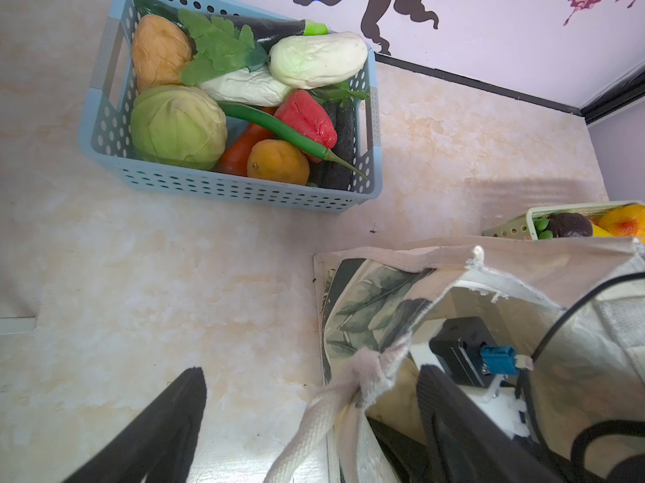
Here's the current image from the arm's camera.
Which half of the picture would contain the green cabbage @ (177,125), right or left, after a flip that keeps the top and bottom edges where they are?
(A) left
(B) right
(B)
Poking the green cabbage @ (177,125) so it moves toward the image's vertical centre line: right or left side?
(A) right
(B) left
(B)
